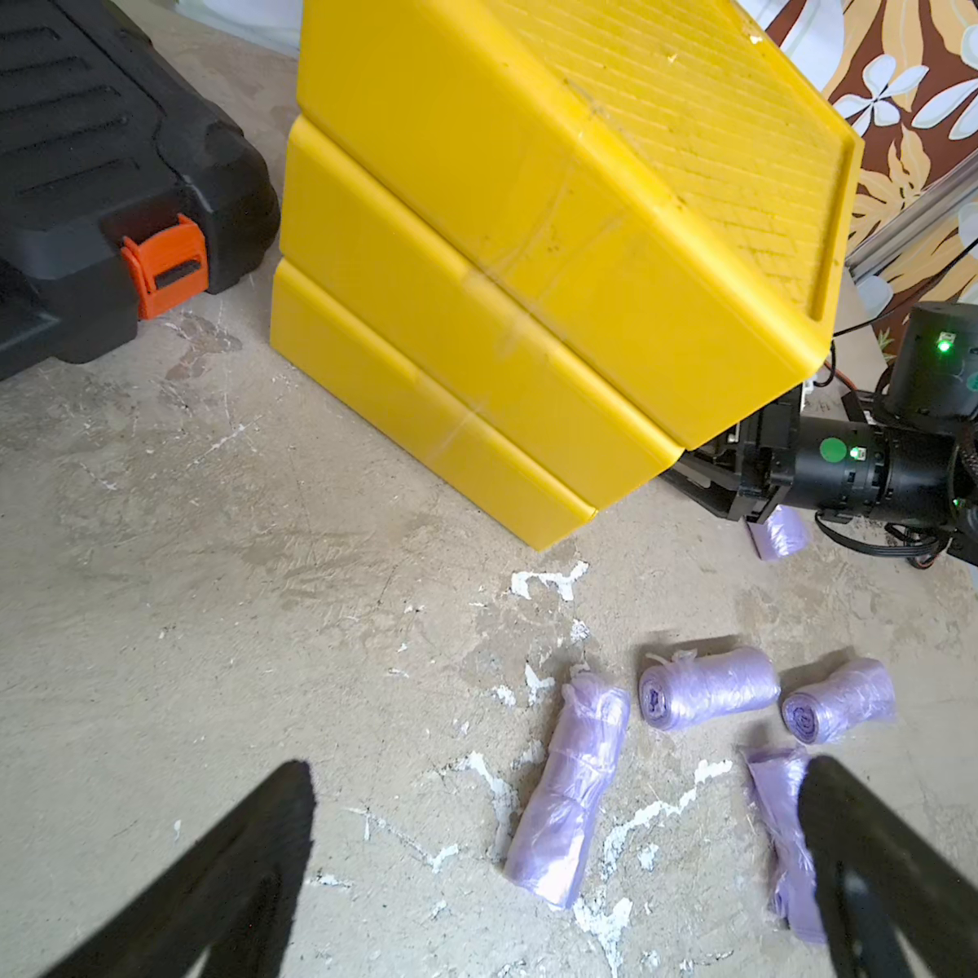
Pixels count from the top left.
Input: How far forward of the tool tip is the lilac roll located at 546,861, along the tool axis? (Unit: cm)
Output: 10.1 centimetres
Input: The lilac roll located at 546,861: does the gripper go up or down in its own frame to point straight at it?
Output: Down
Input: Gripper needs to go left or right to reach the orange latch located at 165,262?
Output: Left
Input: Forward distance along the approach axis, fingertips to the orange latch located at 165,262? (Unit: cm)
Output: 21.5 centimetres
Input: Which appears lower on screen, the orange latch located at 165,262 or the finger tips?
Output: The finger tips
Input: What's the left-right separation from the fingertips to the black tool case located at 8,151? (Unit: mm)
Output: 227 millimetres to the left
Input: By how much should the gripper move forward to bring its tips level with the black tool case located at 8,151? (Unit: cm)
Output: 19.4 centimetres
